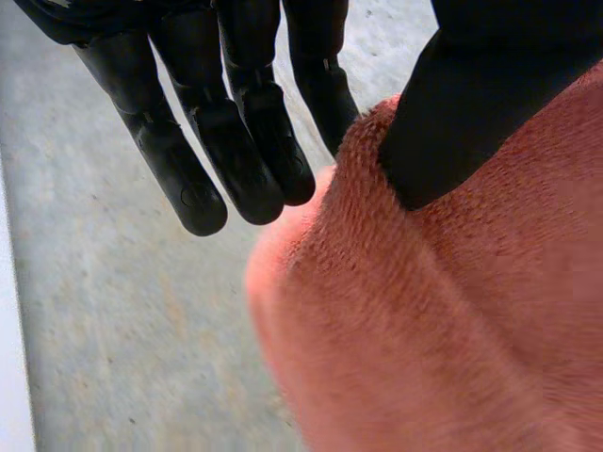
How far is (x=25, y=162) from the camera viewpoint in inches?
27.36

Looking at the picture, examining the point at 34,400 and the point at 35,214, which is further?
the point at 35,214

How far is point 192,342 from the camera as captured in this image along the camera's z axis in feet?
1.806

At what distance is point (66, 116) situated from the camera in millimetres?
739

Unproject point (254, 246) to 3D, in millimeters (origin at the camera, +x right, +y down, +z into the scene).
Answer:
(-78, 28, 612)

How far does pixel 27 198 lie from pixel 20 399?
34.6cm

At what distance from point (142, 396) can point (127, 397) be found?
0.022 meters

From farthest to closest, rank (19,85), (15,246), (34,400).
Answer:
(19,85) > (15,246) > (34,400)

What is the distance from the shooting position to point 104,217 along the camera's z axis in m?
0.642

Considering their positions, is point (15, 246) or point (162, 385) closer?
point (162, 385)

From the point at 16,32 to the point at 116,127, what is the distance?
40.3cm

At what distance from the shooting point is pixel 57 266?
0.606 meters

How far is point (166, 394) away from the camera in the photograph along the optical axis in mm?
522

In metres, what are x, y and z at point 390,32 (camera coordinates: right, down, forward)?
(0.201, -0.450, 0.839)

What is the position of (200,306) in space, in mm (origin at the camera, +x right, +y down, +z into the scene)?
(-158, 120, 572)

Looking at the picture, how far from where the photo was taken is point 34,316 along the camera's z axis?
57.3 centimetres

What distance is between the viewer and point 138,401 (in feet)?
1.704

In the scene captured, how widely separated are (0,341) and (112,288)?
160mm

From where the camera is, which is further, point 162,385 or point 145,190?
point 145,190

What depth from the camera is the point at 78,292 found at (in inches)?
23.12

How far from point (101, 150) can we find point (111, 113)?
0.090 m

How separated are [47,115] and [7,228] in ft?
0.827

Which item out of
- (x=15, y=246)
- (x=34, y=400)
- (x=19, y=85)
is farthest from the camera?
(x=19, y=85)
